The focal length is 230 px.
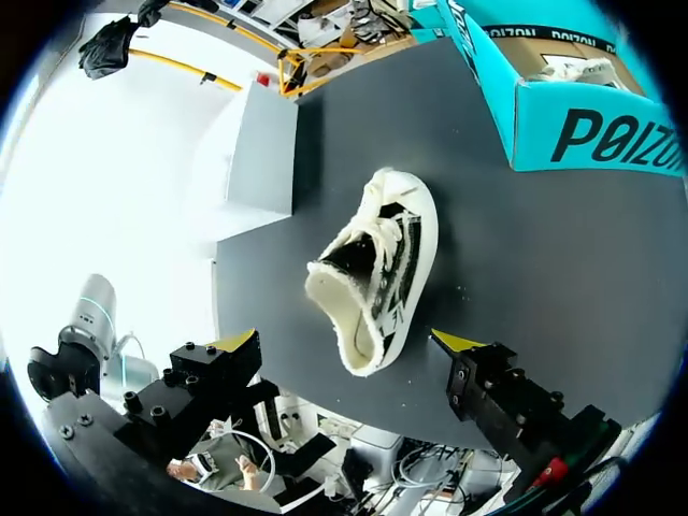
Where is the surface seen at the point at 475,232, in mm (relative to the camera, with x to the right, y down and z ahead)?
(153, -27, 235)

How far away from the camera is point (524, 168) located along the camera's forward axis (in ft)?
0.617

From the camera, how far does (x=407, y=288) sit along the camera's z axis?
0.243 meters

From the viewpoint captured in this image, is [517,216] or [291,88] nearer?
[517,216]

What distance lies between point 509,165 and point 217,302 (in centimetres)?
80.6

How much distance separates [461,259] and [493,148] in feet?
0.492

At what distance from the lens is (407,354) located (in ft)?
0.903

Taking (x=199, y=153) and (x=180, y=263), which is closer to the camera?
(x=199, y=153)

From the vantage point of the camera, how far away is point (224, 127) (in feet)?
1.498

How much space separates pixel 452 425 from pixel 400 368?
12.1cm

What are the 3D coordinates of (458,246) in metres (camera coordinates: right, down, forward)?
(0.135, -0.011, 0.248)

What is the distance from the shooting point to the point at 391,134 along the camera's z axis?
1.011 ft

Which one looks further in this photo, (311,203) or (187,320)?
(187,320)

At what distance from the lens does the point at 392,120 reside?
1.008 ft

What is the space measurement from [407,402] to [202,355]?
0.300 metres

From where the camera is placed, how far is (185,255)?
1229 millimetres

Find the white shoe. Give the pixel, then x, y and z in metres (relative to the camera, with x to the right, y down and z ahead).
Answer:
(376,270), at (0.029, 0.014, 0.210)

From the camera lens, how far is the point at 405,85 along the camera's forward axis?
11.50 inches
